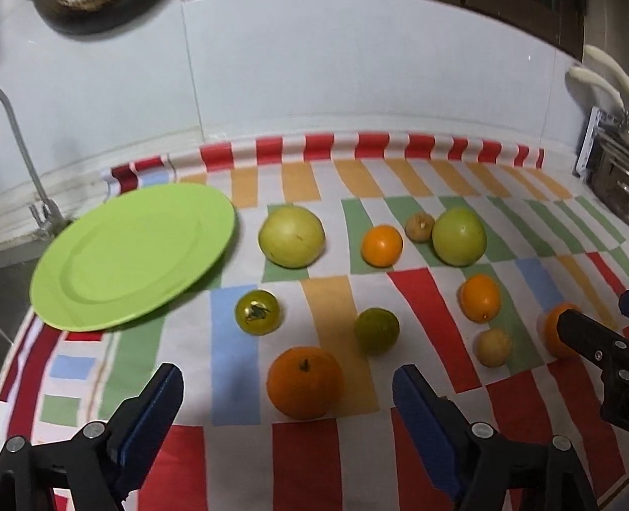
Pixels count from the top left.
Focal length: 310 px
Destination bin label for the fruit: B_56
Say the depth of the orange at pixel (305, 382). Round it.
approx. 14 centimeters
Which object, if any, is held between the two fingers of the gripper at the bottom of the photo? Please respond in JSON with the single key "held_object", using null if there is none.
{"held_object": null}
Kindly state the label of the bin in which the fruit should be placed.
The fruit should be placed in the bin labelled B_56.
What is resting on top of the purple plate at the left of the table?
The plate is green, and it is empty.
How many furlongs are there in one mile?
Eight furlongs.
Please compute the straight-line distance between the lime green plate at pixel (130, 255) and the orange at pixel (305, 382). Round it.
approx. 21 centimeters
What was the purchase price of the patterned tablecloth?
The photo cannot show its price.
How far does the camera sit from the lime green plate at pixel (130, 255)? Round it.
approx. 26 centimeters
